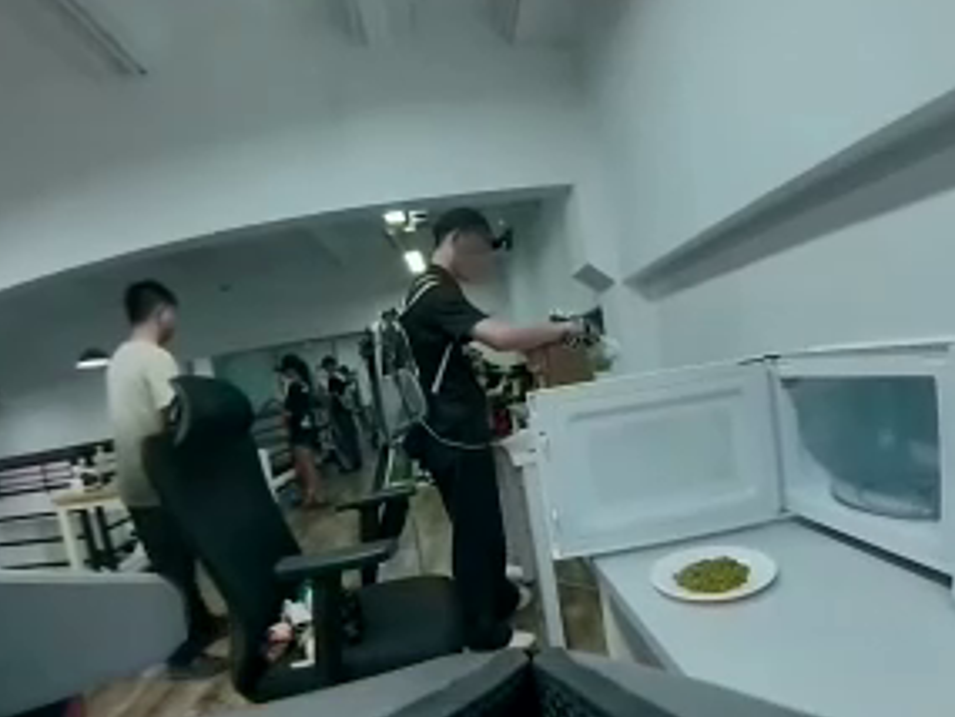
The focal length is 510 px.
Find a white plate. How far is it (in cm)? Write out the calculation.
Pixel: (665, 571)
Edge pixels: (651, 574), (775, 574)
Apparent span = 775 − 651 = 124 px
True span ≈ 15.2 cm
Distance from the camera = focal length × true span / apparent span = 510 × 15.2 / 124 = 62.5 cm
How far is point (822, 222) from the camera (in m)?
1.47
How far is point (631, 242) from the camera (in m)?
2.73
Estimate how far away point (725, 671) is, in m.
0.41
